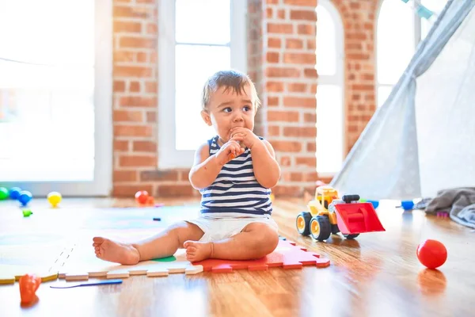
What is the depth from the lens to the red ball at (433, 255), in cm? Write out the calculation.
Opposite edges: (416, 254), (447, 254)
Physical size parallel to the image plane ≈ 6.9 cm
Size in the image = 447 - 416 = 31 px
Focal length ≈ 470 px
Depth = focal length · physical size / size in the image = 470 · 6.9 / 31 = 104.6 cm
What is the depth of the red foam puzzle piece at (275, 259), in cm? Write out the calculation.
Opposite edges: (193, 264), (323, 257)
Physical size parallel to the image plane ≈ 30.2 cm
Size in the image = √((323 - 193)² + (264 - 257)²) = 130 px
Depth = focal length · physical size / size in the image = 470 · 30.2 / 130 = 109.2 cm
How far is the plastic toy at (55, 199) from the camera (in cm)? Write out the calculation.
Opposite edges: (54, 191), (54, 208)
Physical size parallel to the image plane ≈ 8.0 cm
Size in the image = 208 - 191 = 17 px
Depth = focal length · physical size / size in the image = 470 · 8.0 / 17 = 221.2 cm
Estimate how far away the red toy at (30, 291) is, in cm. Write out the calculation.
Opposite edges: (29, 274), (29, 304)
Physical size parallel to the image plane ≈ 5.3 cm
Size in the image = 304 - 274 = 30 px
Depth = focal length · physical size / size in the image = 470 · 5.3 / 30 = 83.0 cm
